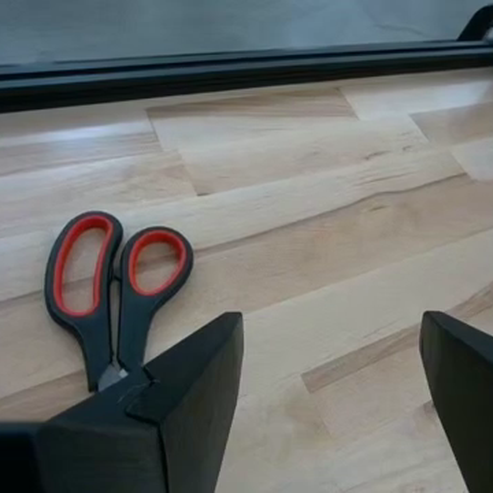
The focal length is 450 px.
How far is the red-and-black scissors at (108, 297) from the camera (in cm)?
24.3
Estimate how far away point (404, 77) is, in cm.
44.3
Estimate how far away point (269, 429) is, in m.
0.228
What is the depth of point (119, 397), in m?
0.063
